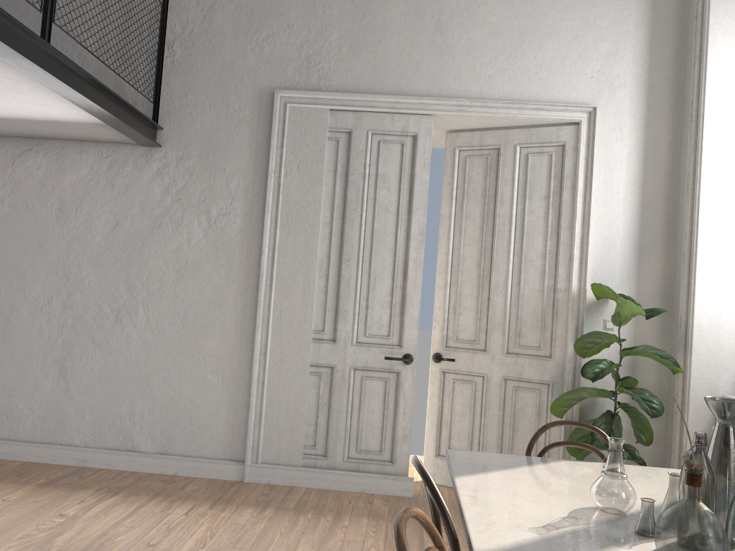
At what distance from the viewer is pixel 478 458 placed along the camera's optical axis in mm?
2533

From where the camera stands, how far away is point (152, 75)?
490 centimetres

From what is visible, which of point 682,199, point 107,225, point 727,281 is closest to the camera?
point 727,281

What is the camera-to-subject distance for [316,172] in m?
4.78

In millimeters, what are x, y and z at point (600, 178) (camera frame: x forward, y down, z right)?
(4646, -750, 1700)

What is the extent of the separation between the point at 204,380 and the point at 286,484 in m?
0.98

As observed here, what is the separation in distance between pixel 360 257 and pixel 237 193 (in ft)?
3.44

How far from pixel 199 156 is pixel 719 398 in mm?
4003

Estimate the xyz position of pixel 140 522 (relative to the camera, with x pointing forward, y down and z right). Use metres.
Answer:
(3.70, 1.41, -1.32)

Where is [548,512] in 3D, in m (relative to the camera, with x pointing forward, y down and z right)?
(1.88, 0.69, 0.54)

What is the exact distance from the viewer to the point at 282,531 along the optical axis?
372cm

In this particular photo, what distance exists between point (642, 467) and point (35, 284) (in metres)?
4.39

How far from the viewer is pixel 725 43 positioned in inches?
168

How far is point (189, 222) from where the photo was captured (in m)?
4.83

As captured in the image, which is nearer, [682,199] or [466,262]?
[682,199]

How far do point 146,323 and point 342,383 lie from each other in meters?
1.55

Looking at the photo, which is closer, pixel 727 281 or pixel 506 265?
pixel 727 281

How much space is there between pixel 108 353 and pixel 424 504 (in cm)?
260

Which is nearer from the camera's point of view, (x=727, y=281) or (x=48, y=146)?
(x=727, y=281)

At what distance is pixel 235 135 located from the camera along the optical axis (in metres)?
4.84

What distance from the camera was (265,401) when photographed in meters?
4.72

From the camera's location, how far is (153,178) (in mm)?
4860

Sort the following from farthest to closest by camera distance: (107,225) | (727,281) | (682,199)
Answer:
(107,225), (682,199), (727,281)
